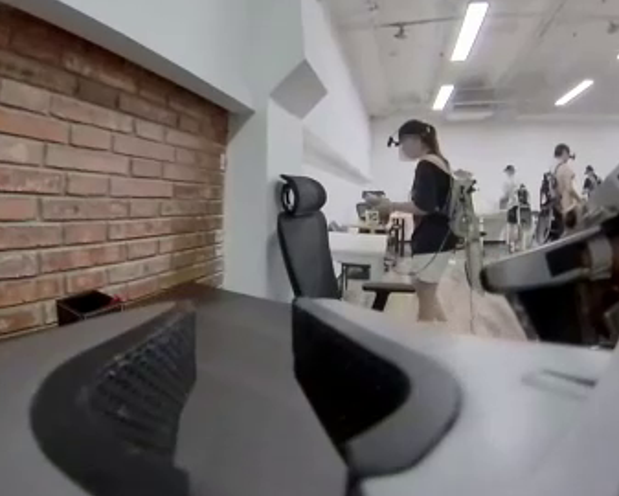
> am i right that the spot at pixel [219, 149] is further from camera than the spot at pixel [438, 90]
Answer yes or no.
no
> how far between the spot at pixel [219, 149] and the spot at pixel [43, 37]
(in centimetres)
approximately 73.7 centimeters
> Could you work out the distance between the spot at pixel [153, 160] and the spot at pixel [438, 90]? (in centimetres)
approximately 516.9 centimeters
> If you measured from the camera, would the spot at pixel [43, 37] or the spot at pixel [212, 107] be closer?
the spot at pixel [43, 37]
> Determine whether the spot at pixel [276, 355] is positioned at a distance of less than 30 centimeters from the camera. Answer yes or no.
no
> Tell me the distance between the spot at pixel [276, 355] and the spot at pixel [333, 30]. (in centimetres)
approximately 324.9 centimeters
